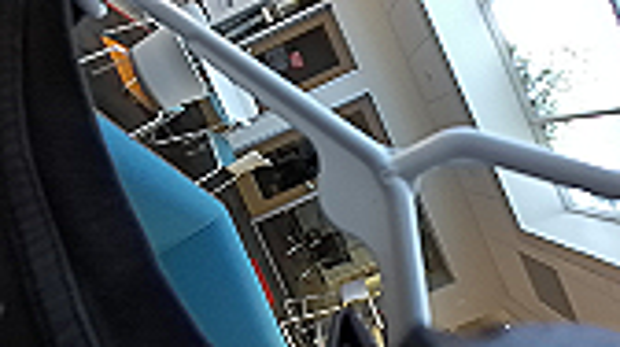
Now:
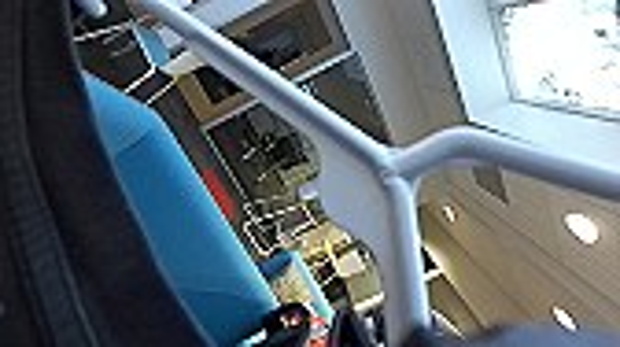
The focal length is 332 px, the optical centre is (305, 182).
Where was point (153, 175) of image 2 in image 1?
[212, 256]
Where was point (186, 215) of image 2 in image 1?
[235, 297]
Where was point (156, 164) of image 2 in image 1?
[217, 247]
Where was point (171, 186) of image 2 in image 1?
[226, 268]
